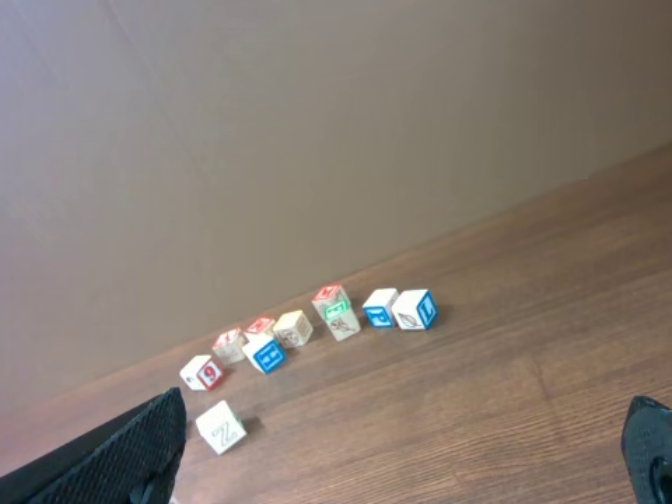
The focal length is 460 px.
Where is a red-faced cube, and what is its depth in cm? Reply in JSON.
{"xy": [202, 373], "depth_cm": 52.3}
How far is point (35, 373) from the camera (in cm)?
68.8
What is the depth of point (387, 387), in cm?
40.4
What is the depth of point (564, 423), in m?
0.300
